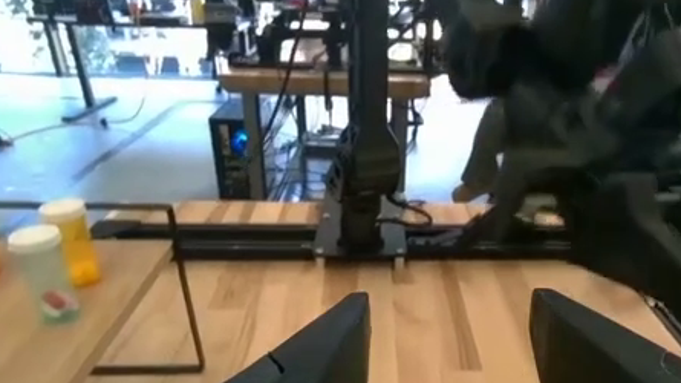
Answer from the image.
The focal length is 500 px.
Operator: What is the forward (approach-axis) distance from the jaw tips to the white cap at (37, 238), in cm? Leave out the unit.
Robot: 18.6
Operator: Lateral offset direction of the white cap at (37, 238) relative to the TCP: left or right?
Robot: left
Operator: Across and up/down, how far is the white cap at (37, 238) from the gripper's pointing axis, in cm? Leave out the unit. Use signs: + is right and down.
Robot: (-23.8, 5.5)
